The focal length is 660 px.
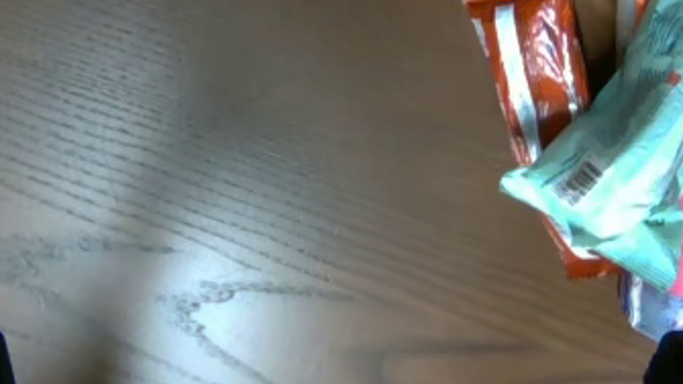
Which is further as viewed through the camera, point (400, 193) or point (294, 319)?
point (294, 319)

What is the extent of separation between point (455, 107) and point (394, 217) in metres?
0.068

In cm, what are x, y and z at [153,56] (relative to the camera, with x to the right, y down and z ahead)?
(-8.9, -6.4, 30.7)

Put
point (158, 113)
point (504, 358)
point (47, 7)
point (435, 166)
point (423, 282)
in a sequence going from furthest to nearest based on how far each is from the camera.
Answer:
1. point (504, 358)
2. point (423, 282)
3. point (435, 166)
4. point (158, 113)
5. point (47, 7)

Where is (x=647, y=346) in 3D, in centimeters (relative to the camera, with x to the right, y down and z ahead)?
(18.6, 9.3, 41.6)

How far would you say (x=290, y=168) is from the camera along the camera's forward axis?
0.339 m

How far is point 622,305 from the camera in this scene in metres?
0.378

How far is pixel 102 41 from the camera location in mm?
302

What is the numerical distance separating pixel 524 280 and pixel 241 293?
0.525 ft

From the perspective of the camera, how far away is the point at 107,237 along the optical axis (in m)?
0.345

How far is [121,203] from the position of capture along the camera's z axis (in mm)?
338

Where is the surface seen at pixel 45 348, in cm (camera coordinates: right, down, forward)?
(-16.4, 8.6, 37.0)

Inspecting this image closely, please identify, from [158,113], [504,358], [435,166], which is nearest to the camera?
[158,113]

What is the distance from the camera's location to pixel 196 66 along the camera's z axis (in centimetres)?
31.1

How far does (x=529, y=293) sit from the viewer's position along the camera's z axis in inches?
15.30

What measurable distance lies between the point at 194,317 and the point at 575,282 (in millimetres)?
217

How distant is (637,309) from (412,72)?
176 millimetres

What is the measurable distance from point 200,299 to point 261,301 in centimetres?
3.3

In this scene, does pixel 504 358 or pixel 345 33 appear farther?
pixel 504 358

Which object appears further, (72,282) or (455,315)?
(455,315)

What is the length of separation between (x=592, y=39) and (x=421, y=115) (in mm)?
93

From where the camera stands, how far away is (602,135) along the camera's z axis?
298mm

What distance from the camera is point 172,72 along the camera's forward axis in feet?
1.021
